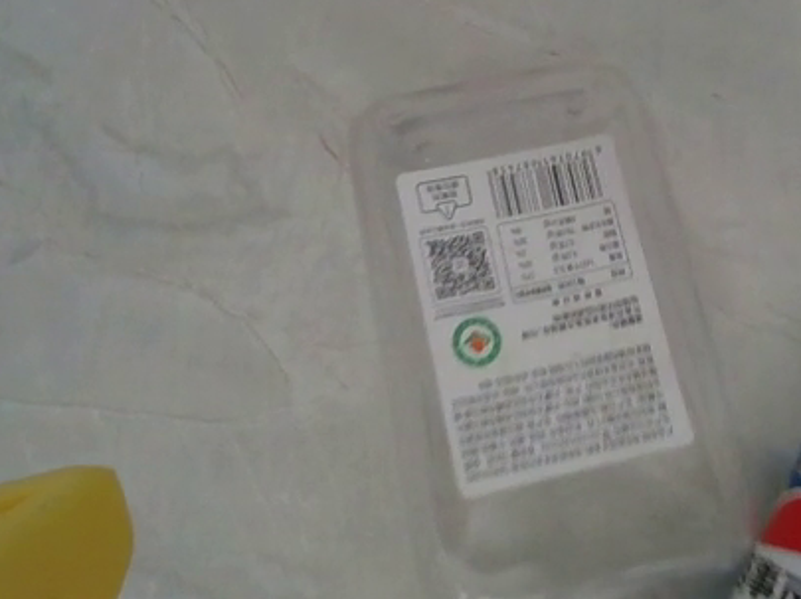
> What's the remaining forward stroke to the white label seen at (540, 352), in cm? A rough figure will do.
9 centimetres.
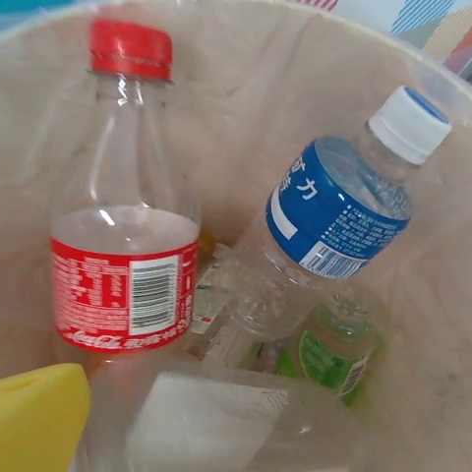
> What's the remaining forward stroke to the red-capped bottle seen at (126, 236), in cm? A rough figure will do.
6 centimetres.
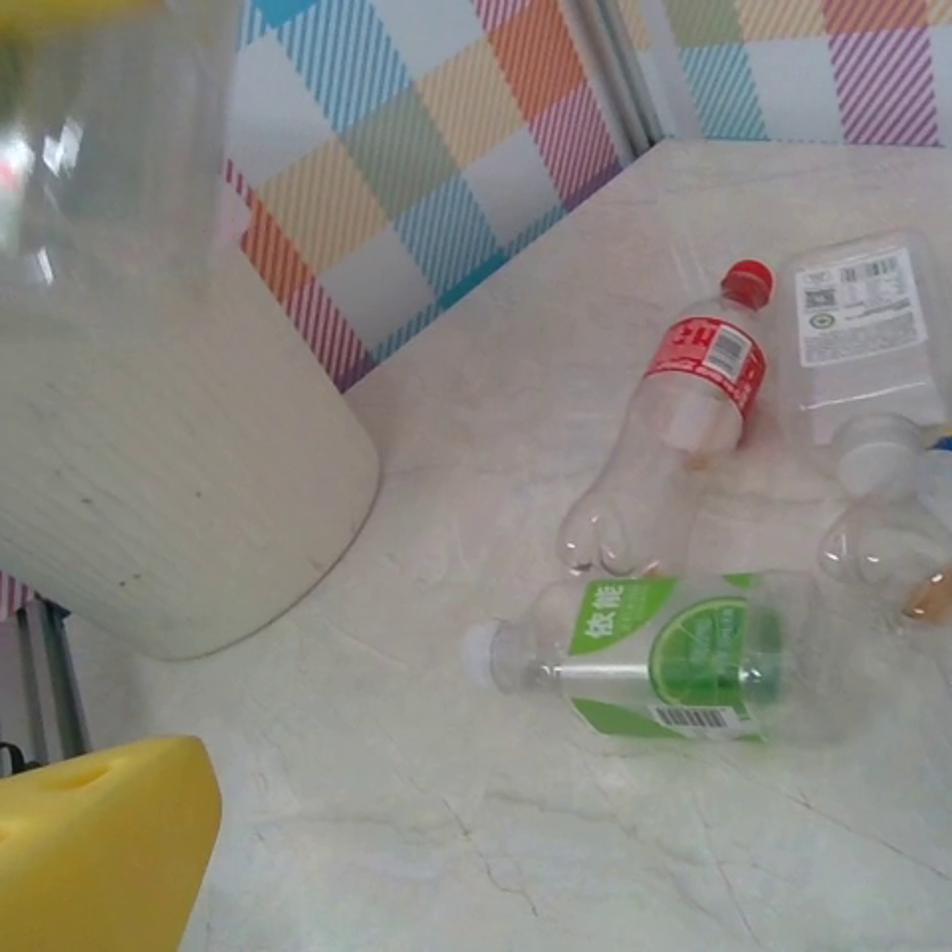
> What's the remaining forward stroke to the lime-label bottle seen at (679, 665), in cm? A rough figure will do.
16 centimetres.
